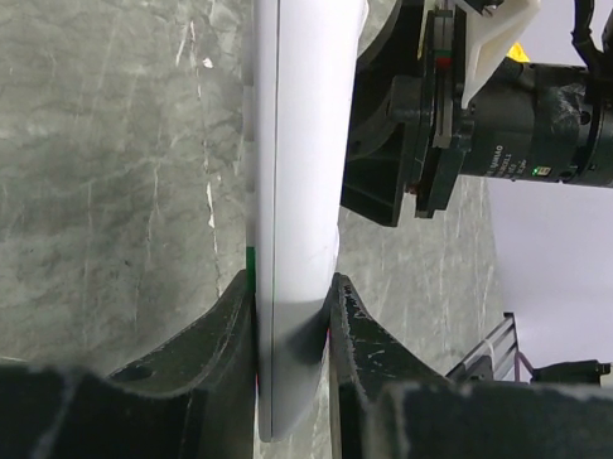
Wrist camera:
[INFO] range to the spot at pixel (541, 338): 76 centimetres.
[INFO] depth of the spot at pixel (575, 159): 22 centimetres.
[INFO] more distant of the spot at pixel (232, 262) / the spot at pixel (322, 250): The spot at pixel (232, 262).
